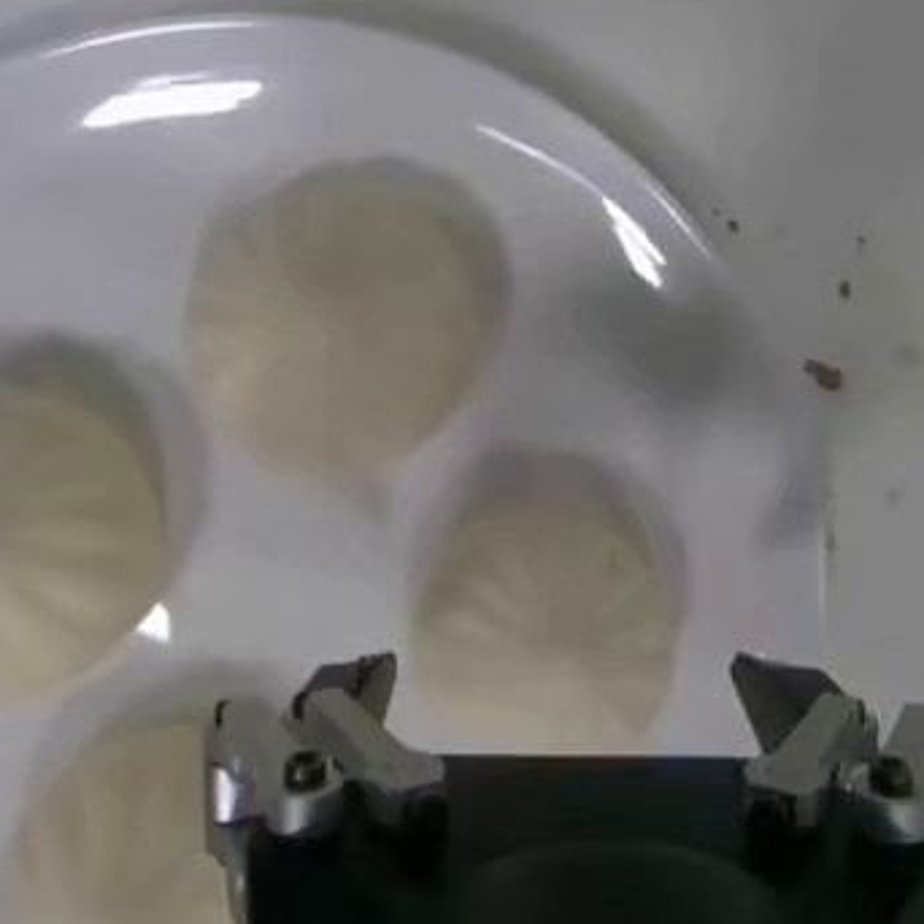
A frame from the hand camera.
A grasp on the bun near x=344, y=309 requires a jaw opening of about 0.08 m.
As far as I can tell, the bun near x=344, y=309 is 0.26 m from the camera.
